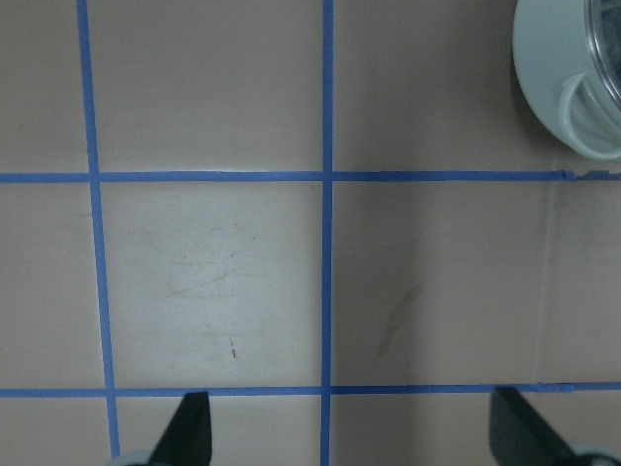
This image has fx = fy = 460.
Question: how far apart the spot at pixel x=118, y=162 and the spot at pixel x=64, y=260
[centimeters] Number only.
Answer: 12.0

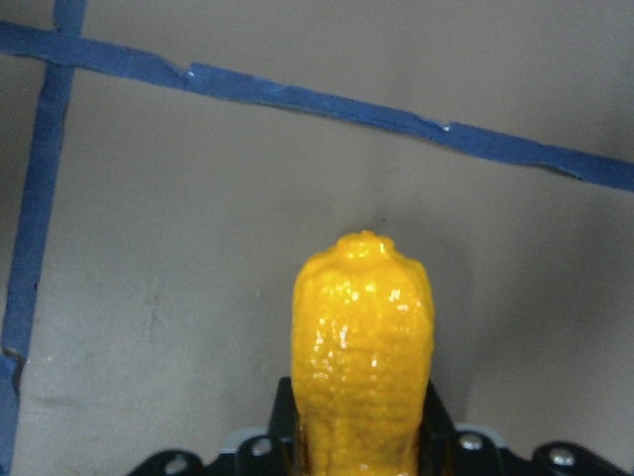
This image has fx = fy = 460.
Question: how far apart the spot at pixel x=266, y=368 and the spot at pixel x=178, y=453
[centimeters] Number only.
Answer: 5.7

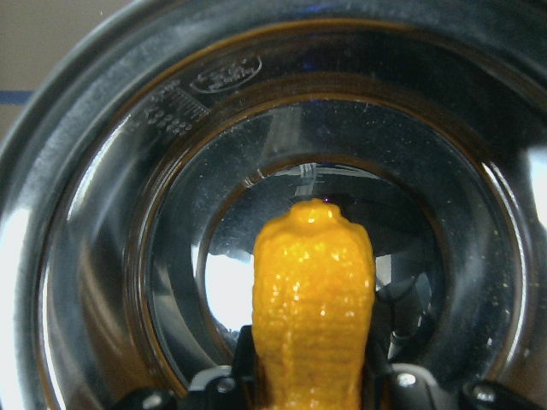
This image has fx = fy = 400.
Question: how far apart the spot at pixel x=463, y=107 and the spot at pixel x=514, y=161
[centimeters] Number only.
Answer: 3.1

